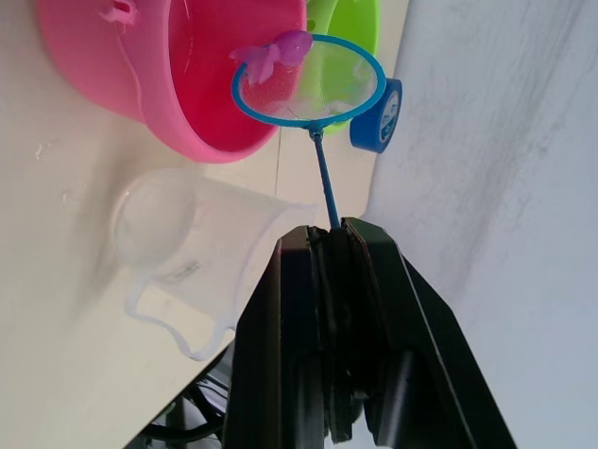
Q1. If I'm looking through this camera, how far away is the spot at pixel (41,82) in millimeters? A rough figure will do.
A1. 184 millimetres

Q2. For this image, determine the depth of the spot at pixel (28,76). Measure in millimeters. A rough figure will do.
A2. 177 millimetres

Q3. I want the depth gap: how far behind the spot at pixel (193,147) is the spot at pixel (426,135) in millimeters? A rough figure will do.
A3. 579 millimetres

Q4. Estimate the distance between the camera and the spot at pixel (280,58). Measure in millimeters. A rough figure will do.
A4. 184 millimetres

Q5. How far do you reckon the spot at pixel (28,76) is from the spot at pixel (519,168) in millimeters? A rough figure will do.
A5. 746 millimetres

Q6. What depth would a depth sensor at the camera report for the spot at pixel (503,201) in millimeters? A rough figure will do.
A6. 725 millimetres

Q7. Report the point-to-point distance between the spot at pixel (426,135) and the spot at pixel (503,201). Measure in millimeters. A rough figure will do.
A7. 199 millimetres

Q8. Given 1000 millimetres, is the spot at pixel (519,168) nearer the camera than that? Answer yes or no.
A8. yes

